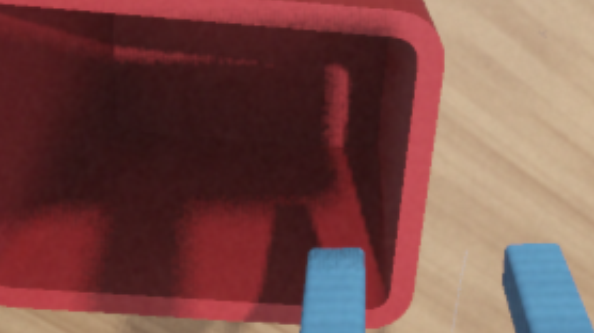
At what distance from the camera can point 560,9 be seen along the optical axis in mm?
199

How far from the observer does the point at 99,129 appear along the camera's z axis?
0.208m

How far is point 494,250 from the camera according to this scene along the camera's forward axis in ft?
0.779

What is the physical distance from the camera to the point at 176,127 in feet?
0.731

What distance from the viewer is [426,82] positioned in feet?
0.409

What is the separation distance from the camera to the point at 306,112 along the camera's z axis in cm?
21.7

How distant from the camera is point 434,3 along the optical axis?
0.201m

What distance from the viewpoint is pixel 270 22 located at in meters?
0.122

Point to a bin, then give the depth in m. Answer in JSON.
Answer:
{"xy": [186, 122], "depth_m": 0.222}
